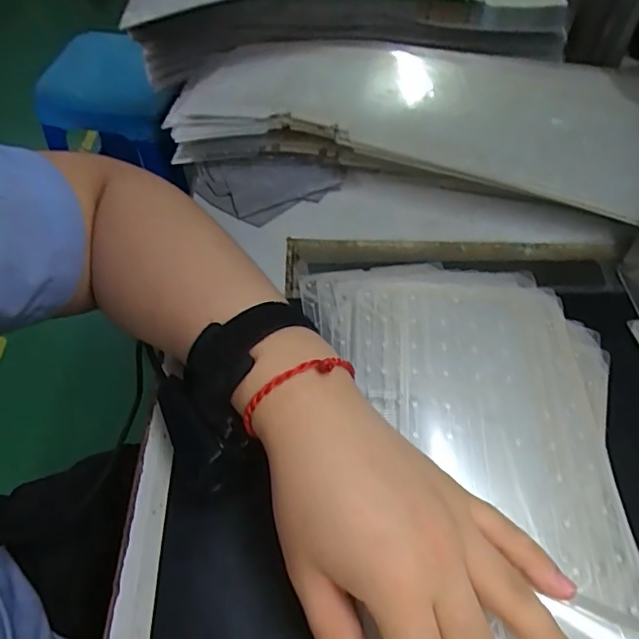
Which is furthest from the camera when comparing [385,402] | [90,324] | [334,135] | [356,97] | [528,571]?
[90,324]

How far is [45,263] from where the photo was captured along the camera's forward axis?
302 mm

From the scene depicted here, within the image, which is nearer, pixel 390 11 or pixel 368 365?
pixel 368 365

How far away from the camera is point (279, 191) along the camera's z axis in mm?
450

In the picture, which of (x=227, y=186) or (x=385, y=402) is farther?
(x=227, y=186)

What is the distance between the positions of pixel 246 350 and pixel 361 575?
0.386 feet

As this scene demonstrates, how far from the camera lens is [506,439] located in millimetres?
294

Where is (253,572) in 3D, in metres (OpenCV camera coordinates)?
(-0.035, 0.137, 0.284)

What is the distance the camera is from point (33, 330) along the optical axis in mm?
550

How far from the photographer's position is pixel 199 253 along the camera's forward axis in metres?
0.323

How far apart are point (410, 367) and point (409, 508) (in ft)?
0.360

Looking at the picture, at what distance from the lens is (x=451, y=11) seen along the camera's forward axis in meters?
0.533

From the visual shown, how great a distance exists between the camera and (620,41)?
1.667 feet

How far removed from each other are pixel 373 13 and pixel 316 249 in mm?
241

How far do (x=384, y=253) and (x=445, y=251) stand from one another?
5.2 cm

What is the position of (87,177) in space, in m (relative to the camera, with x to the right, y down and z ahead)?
(-0.147, -0.090, 0.342)

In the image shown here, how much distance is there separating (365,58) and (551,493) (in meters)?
0.396

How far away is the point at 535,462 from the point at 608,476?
0.135 feet

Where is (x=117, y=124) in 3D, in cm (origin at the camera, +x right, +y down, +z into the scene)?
(-40.3, -38.7, 108.2)

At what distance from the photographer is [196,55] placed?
543 millimetres

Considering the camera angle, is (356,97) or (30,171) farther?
(356,97)

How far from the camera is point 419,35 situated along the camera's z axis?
20.86 inches

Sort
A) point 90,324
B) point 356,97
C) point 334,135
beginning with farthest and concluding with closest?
1. point 90,324
2. point 356,97
3. point 334,135
